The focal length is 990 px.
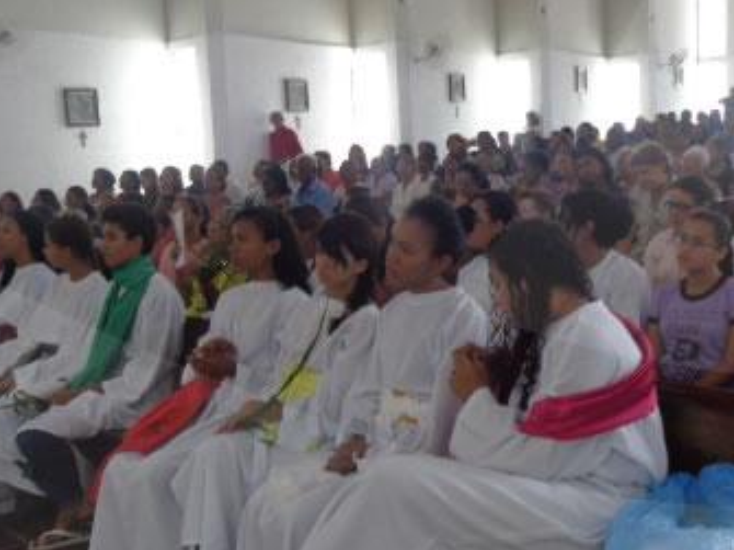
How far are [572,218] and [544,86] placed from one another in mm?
11379

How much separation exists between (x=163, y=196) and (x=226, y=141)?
348 cm

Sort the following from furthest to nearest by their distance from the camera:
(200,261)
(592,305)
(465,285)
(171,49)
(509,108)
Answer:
(509,108) → (171,49) → (200,261) → (465,285) → (592,305)

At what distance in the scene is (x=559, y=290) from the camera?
2119mm

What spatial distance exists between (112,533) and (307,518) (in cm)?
74

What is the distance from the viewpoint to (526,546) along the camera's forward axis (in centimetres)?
201

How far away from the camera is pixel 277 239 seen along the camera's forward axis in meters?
3.01

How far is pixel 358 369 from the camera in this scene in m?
2.68

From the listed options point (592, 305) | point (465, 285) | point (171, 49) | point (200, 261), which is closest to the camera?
point (592, 305)

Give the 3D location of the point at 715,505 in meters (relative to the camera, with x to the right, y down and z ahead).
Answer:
(0.70, 0.46, 2.02)

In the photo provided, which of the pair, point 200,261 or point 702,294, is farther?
point 200,261

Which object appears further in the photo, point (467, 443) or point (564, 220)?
point (564, 220)

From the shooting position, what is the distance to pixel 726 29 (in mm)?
17631

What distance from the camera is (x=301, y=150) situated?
10635 millimetres

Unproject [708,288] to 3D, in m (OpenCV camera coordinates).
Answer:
(0.96, 0.04, 2.82)

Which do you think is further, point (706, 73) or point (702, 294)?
point (706, 73)

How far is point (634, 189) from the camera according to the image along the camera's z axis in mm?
5025

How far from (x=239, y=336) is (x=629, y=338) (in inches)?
51.1

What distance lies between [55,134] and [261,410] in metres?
7.21

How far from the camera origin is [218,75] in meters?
10.0

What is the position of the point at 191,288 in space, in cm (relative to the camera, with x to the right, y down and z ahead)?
(-77, 6, 437)

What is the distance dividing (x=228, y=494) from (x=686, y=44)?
16345 millimetres

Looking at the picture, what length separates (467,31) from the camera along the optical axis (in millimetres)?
13378
